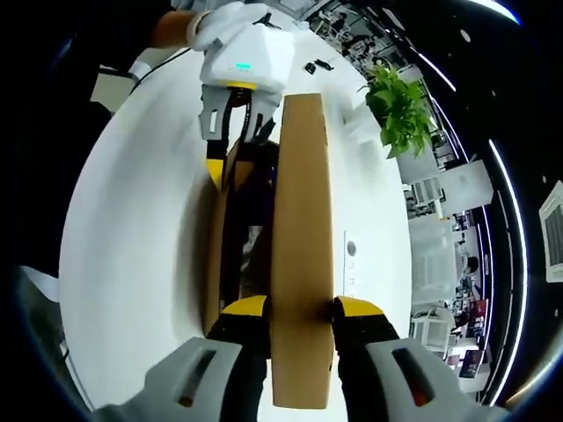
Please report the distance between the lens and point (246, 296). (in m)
0.199 metres
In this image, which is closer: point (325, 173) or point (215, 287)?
point (325, 173)
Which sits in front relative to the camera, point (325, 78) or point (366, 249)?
point (366, 249)
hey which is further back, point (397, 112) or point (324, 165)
point (397, 112)
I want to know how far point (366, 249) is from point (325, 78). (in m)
0.761 metres
